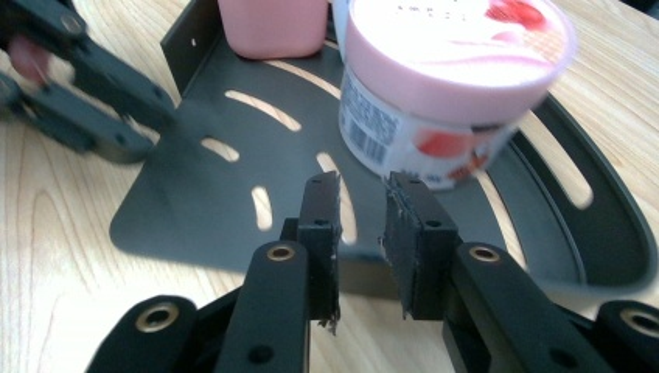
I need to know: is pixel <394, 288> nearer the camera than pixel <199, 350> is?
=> no
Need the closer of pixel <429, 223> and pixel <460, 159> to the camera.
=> pixel <429, 223>
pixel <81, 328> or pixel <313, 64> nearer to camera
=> pixel <81, 328>
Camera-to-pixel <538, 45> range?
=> 5.2 inches
